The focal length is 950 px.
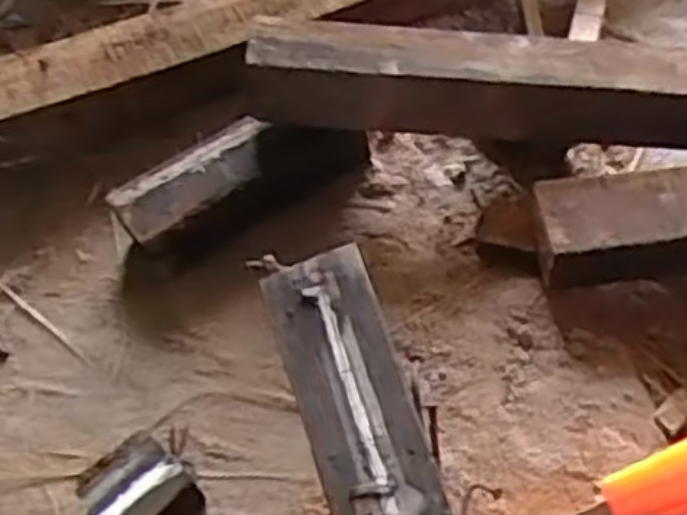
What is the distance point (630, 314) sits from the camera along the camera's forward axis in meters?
0.641

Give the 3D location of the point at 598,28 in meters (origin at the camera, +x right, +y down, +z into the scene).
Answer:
(0.214, -0.192, 0.767)

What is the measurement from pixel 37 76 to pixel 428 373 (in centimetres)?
36.0

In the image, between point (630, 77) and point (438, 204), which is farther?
point (438, 204)

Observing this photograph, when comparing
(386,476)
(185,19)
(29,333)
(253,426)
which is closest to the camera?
(386,476)

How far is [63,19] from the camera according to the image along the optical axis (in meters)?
0.821

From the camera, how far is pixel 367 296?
449 mm

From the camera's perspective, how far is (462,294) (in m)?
0.615

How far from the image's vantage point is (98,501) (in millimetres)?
541

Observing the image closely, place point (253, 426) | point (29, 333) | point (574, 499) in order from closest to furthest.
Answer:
point (574, 499), point (253, 426), point (29, 333)

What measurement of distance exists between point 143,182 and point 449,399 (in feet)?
0.828

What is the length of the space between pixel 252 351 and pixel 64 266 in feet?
0.532

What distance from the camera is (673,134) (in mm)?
627

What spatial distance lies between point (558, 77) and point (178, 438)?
326 millimetres

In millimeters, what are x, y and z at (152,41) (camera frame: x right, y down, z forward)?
(-142, -163, 721)

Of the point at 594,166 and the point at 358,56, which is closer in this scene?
the point at 358,56

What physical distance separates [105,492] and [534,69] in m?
0.363

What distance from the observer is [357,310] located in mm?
447

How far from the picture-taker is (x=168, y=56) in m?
0.712

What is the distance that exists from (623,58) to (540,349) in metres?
0.201

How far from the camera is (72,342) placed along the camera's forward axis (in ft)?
2.126

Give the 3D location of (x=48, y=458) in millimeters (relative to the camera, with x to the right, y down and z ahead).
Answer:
(-174, 120, 596)

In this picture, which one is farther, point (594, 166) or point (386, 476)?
point (594, 166)
